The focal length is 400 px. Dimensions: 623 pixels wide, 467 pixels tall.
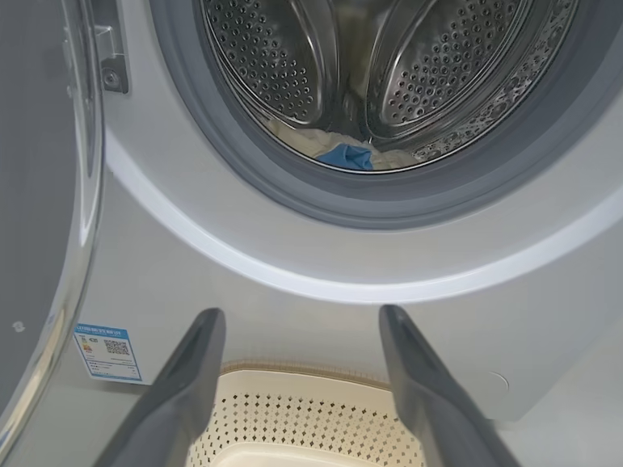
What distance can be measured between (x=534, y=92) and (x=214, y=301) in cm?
28.7

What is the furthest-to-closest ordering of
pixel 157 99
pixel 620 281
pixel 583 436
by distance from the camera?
1. pixel 583 436
2. pixel 620 281
3. pixel 157 99

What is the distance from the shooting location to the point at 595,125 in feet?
0.87

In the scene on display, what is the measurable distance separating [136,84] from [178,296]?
6.65 inches

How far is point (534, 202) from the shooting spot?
30.2 cm

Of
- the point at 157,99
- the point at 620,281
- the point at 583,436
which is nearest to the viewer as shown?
the point at 157,99

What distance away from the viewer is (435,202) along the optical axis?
29.5cm

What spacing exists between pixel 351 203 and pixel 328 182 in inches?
1.00

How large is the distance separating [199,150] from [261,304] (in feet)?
0.46

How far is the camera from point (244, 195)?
28.3 cm

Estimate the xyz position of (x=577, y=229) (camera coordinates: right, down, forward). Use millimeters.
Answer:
(201, -3, 307)

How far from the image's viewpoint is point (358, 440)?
0.41m

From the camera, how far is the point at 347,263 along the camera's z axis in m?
0.33

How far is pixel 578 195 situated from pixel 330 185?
18.1 centimetres

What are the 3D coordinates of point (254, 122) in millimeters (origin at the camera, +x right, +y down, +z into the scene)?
(-42, -80, 289)

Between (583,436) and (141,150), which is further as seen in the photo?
(583,436)

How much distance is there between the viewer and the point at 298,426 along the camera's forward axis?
402mm

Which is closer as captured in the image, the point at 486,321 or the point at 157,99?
the point at 157,99

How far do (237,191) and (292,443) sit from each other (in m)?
0.29

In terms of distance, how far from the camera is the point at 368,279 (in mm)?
343

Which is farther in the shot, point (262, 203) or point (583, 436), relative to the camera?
point (583, 436)

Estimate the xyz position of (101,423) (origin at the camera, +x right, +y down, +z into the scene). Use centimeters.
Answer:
(-23.0, 20.9, 41.5)

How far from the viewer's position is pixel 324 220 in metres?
0.30
